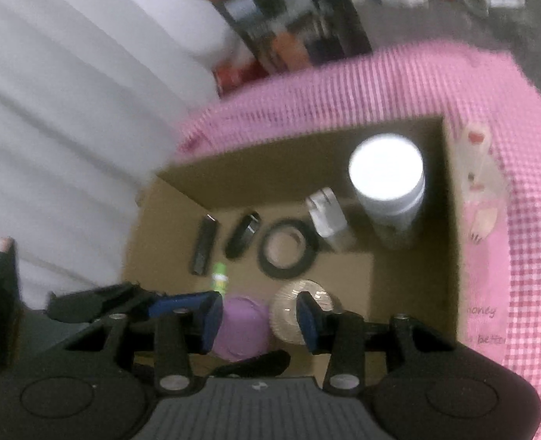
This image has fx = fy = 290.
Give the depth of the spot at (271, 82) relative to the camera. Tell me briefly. About 16.7 inches.
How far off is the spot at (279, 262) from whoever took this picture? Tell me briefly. Roughly 12.2 inches from the viewpoint.
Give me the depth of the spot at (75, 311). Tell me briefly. Depth: 6.3 inches.
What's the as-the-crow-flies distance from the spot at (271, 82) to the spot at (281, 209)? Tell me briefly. Best guess: 8.6 inches.
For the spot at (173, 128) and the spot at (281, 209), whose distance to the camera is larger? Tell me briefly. The farther one is the spot at (173, 128).
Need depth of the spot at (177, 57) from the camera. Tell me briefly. It's about 46.8 inches away.
